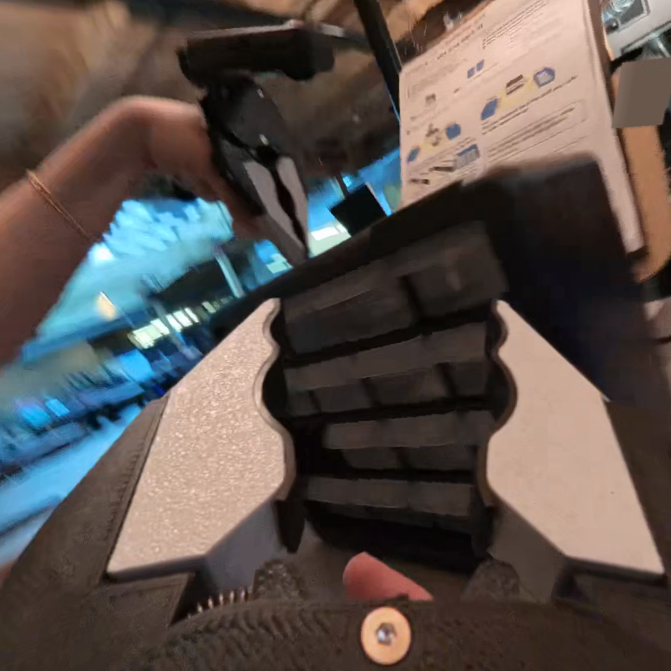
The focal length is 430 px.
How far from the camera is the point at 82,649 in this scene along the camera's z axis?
2.18 inches

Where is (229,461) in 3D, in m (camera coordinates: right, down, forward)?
(-0.018, 0.022, 0.078)

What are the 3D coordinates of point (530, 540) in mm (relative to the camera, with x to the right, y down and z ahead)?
(30, 31, 62)

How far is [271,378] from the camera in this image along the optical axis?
0.335 feet

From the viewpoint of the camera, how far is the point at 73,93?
13.225 ft

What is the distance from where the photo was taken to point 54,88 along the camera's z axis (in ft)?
13.589

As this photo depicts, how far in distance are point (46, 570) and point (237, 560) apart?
25mm

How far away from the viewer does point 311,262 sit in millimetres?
247

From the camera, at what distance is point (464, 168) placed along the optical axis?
561mm

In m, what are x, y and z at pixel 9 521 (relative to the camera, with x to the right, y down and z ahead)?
(-0.625, 0.367, 0.924)

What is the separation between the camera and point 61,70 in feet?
12.967

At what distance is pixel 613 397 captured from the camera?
189 millimetres

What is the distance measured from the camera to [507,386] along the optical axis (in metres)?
0.091
